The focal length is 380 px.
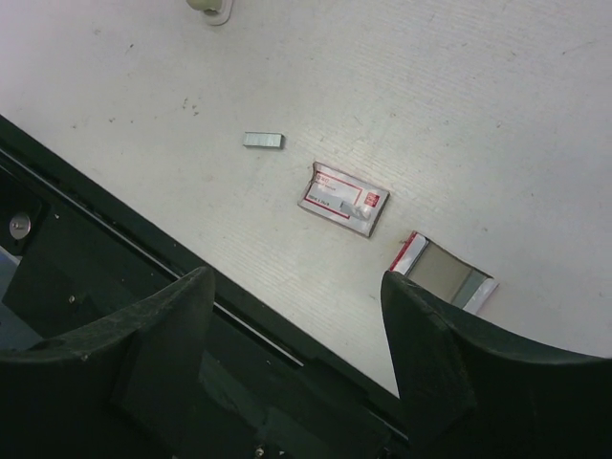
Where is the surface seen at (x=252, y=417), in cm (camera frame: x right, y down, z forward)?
(-4.4, 16.3, 32.3)

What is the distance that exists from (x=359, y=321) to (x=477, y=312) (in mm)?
90

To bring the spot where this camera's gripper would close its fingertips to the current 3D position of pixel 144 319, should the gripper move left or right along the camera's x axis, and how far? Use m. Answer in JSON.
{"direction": "left", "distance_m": 0.035}

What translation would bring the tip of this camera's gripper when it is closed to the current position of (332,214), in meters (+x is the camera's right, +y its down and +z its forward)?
(0.026, -0.030, 0.157)

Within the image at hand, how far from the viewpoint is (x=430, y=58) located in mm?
304

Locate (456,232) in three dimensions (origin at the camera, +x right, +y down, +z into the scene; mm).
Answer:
(117, 4, 289)

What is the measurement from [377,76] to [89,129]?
30.4 centimetres

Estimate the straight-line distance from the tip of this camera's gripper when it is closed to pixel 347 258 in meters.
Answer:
0.17

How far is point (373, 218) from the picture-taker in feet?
0.97

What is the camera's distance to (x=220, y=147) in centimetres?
35.2

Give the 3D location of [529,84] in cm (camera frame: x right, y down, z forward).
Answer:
(17.0, -10.9, 28.2)

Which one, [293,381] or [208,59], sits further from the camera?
[208,59]

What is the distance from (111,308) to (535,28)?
445mm

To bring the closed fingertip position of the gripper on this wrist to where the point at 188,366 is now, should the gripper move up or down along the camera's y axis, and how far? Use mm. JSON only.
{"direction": "down", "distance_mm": 24}

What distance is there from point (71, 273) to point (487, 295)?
0.40 metres

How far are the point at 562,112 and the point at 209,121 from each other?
293mm

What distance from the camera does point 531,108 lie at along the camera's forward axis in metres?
0.28

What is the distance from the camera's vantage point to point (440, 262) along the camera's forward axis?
0.29 metres

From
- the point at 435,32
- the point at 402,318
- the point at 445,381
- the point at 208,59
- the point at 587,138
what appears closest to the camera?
the point at 445,381

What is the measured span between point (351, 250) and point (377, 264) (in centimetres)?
2.4

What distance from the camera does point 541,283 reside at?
0.27 m

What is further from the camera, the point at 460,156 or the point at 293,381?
the point at 293,381

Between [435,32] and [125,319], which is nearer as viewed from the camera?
[125,319]

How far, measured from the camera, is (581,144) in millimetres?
269

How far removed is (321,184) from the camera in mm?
311

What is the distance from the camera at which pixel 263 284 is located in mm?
331

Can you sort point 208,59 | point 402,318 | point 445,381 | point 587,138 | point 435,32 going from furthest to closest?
1. point 208,59
2. point 435,32
3. point 587,138
4. point 402,318
5. point 445,381
